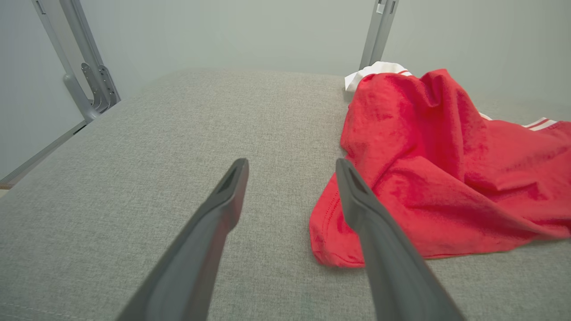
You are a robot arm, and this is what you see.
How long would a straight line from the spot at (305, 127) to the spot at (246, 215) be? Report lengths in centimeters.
14.7 cm
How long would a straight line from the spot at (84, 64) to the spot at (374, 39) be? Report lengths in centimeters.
102.4 cm
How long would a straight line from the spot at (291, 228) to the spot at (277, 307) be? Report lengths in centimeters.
6.0 cm
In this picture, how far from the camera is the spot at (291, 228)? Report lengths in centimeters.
19.3 cm
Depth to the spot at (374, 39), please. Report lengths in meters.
0.716 m
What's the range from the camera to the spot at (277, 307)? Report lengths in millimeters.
158 mm
